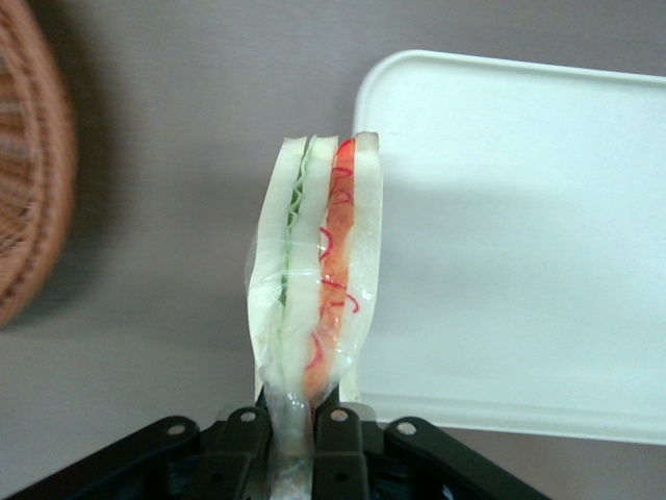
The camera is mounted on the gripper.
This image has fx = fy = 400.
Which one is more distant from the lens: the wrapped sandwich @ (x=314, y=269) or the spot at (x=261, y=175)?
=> the spot at (x=261, y=175)
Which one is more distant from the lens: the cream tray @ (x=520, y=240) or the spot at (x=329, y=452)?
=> the cream tray @ (x=520, y=240)
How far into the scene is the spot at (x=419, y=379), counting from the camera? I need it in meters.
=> around 0.320 meters
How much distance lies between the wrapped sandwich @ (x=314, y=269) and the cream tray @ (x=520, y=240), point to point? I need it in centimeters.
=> around 18.9 centimeters
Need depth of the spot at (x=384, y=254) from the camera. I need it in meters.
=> around 0.285 meters
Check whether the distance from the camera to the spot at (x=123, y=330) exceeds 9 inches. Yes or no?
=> yes
